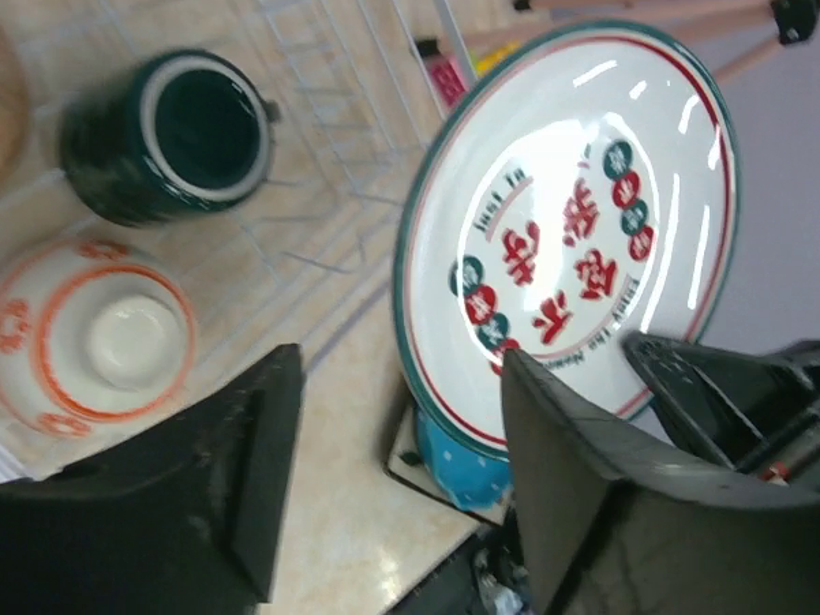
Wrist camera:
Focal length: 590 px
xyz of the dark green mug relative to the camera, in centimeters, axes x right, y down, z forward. (-10.9, -7.1, 27.6)
